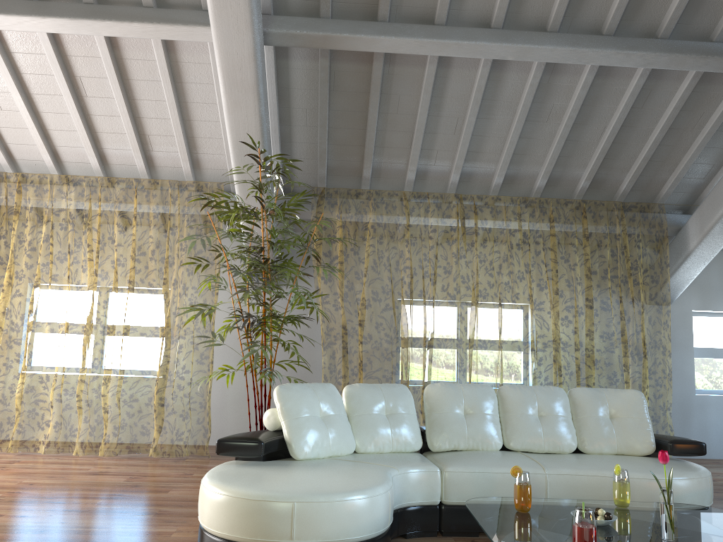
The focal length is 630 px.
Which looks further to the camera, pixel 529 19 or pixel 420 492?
pixel 529 19

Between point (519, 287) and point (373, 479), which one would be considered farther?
point (519, 287)

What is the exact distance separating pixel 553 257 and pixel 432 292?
565 cm

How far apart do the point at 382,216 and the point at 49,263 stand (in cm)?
753

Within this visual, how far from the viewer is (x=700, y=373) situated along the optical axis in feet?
23.1

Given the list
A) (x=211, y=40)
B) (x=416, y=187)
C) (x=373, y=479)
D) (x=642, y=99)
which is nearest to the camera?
(x=373, y=479)

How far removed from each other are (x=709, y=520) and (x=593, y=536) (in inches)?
39.5

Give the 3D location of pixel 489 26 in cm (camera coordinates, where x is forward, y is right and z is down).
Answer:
(474, 97, -185)

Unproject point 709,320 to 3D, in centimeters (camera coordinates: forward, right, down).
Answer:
(714, 397, 56)

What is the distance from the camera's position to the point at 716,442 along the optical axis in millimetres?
6789

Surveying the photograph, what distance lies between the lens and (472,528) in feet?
11.1

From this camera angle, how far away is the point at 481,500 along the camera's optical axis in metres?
2.88

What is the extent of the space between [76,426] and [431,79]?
11178 mm

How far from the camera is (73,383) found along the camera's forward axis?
1315 cm

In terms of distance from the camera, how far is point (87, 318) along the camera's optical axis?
19389mm

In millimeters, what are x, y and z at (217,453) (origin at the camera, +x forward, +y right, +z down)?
(3172, -728, 925)

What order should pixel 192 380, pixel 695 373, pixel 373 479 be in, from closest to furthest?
pixel 373 479 < pixel 695 373 < pixel 192 380

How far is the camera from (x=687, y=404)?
6827 millimetres

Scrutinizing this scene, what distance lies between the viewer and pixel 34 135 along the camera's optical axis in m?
5.61

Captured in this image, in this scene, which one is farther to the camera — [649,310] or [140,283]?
[140,283]

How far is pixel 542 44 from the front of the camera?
181 inches

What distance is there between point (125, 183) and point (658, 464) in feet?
40.7

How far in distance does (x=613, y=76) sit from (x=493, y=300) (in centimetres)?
637
